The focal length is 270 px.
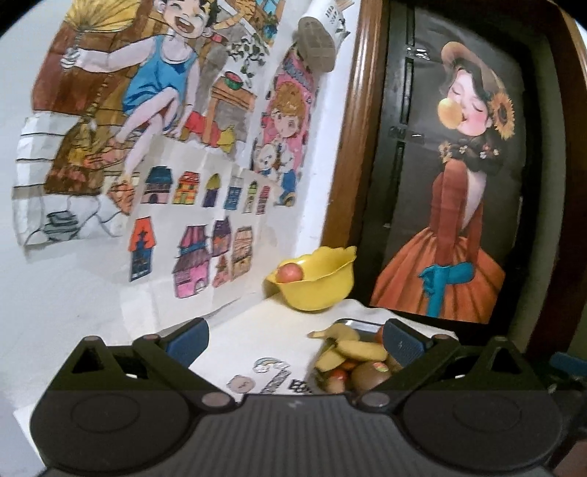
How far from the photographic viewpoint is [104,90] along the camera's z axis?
18.2 centimetres

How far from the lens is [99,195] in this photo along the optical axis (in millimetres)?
225

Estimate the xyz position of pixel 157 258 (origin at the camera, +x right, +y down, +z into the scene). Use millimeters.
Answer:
(-181, 5, 325)

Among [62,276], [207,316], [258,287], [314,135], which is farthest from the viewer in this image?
[314,135]

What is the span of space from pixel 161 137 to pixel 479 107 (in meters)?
1.158

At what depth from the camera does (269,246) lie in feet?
2.063

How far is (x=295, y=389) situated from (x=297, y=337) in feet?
0.512

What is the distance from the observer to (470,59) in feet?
2.497

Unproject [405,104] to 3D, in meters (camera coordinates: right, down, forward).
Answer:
(0.414, -0.566, 0.850)

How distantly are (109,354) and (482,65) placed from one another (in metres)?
1.416

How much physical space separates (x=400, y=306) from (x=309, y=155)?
0.660 meters

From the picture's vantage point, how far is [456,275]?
93.8 cm

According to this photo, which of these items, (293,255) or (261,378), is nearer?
(261,378)

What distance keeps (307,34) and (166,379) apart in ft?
2.199

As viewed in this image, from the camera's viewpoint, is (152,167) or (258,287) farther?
(258,287)

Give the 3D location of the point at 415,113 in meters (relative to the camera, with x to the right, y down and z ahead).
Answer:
(0.452, -0.530, 0.852)

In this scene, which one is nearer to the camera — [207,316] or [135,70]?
[135,70]

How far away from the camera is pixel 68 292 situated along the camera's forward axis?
208 mm

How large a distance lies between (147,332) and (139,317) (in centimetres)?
2.4

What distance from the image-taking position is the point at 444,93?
81.8 cm

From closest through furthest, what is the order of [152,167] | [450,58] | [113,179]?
[113,179], [152,167], [450,58]

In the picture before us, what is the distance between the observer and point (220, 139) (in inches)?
14.83

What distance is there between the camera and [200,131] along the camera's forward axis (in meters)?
0.336
